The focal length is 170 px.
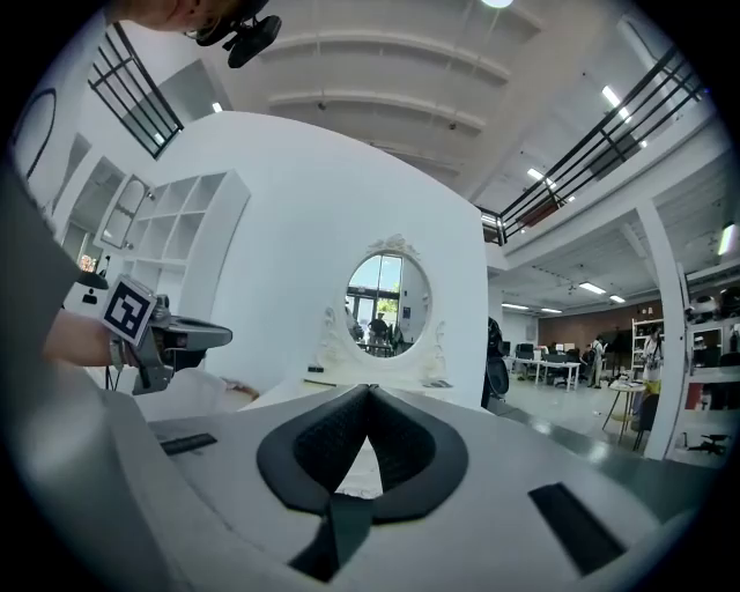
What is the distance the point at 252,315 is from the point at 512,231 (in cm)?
436.3

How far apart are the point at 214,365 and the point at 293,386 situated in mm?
565

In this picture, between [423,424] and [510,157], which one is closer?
[423,424]

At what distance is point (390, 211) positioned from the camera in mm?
1034

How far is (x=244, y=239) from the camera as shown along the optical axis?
3.058ft

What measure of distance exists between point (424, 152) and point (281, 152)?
441.1 cm

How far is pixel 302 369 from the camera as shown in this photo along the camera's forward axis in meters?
0.829

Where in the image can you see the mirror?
[387, 304]

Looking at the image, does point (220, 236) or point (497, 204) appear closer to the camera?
point (220, 236)

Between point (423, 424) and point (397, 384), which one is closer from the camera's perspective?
point (423, 424)

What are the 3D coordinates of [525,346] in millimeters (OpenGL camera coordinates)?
(4740, -1545, -4205)

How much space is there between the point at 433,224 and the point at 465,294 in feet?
1.582

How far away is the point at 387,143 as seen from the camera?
3709mm

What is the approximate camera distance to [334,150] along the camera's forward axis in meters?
1.111

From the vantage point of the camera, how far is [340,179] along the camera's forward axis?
105.4 cm

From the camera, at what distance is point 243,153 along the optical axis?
3.504ft

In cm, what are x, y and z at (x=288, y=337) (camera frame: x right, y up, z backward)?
(-43.1, -21.6, -85.4)

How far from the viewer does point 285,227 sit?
0.962m
